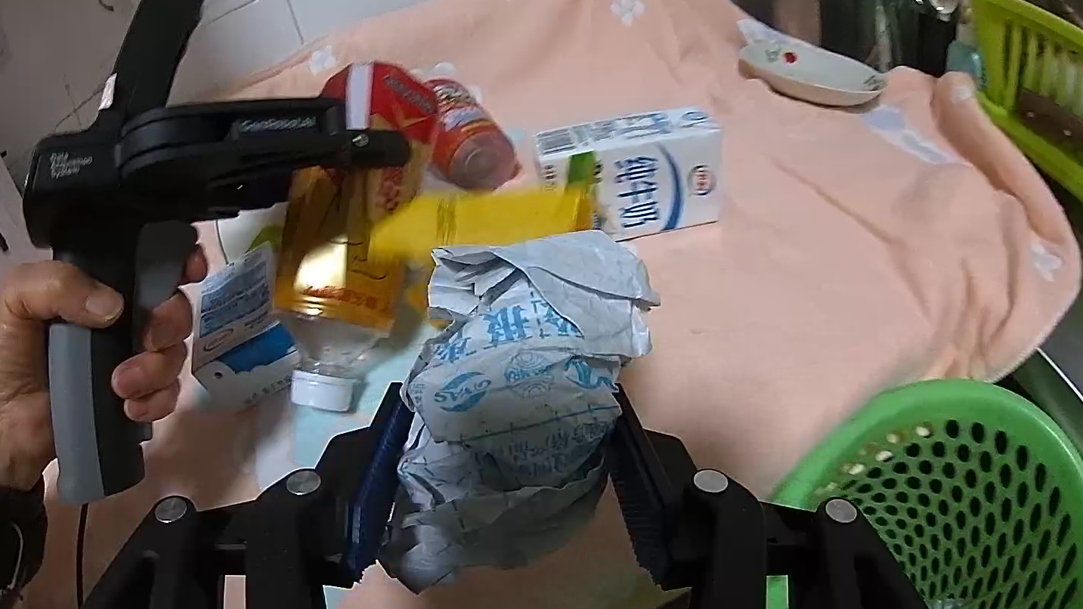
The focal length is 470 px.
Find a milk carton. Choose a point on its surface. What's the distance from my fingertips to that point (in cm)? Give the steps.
Where the fingertips would meet: at (505, 405), depth ~ 12.9 cm
Milk carton: at (656, 160), depth ~ 24.2 cm
Forward = object depth - fingertip depth = 24.2 - 12.9 = 11.3 cm
Right of the fingertips ~ 8.5 cm
Down from the fingertips ~ -10.1 cm
Distance = sqrt(forward**2 + right**2 + down**2) = sqrt(11.3**2 + 8.5**2 + (-10.1)**2) = 17.4 cm
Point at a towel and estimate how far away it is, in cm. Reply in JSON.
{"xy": [883, 245], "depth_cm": 20.7}
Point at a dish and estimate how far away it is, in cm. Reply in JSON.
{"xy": [803, 72], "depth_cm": 44.2}
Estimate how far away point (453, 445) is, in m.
0.099
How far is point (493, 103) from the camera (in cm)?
49.6
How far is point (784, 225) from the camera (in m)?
0.249
